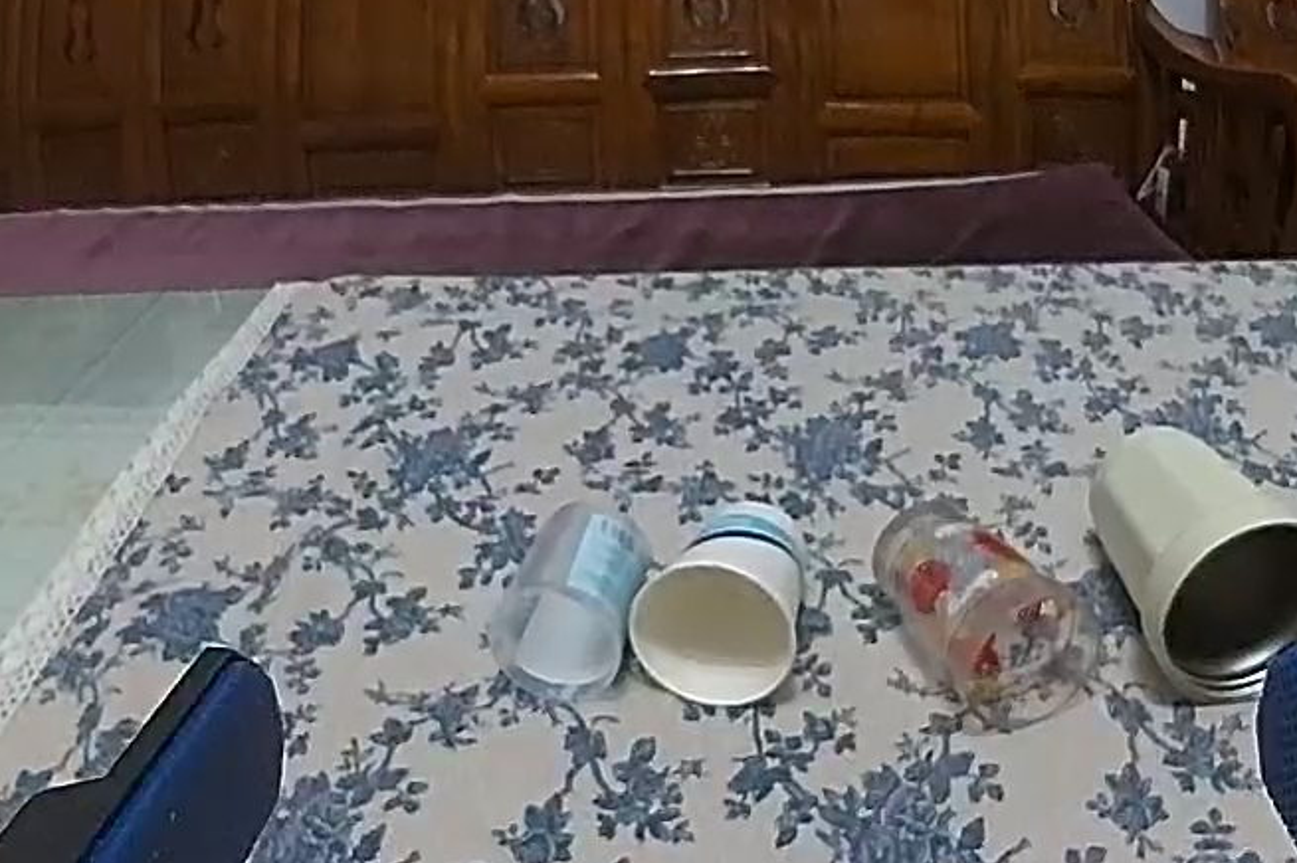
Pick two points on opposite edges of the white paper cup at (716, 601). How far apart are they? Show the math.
Physical span ~ 6.7 cm
Opposite edges: (639, 591), (798, 613)
Apparent span = sqrt((798 - 639)**2 + (613 - 591)**2) = 161 px
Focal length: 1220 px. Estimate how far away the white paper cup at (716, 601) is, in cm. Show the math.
Distance = focal length * physical span / apparent span = 1220 * 6.7 / 161 = 50.8 cm
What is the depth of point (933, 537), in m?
0.530
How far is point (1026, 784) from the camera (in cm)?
45.7
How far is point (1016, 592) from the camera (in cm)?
47.7
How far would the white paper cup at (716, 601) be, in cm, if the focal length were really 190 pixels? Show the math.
Distance = focal length * physical span / apparent span = 190 * 6.7 / 161 = 7.9 cm
